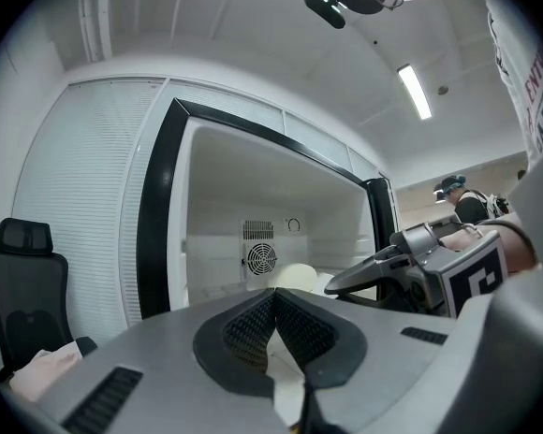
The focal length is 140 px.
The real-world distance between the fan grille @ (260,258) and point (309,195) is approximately 18 centimeters.
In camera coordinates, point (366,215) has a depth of 29 centimeters.
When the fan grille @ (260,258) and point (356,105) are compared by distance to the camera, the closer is the fan grille @ (260,258).
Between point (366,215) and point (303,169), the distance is 21 centimeters.
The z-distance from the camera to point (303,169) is 20 centimeters.
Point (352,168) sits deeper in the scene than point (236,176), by 153 centimeters.
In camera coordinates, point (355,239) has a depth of 31 centimeters.
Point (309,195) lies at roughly 30 centimeters from the camera.
